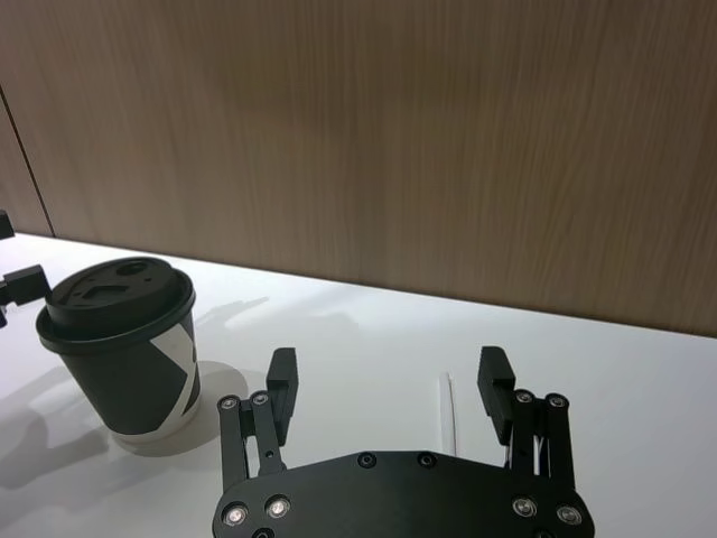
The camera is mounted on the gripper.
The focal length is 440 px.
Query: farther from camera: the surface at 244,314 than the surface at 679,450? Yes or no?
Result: yes
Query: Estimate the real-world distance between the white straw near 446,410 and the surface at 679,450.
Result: It's about 155 mm.
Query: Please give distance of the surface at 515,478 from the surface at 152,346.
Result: My estimate is 219 mm.
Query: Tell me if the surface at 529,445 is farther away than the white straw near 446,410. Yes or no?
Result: no
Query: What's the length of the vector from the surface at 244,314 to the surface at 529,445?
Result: That's roughly 342 mm.
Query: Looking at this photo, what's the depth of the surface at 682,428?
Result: Maybe 307 mm.
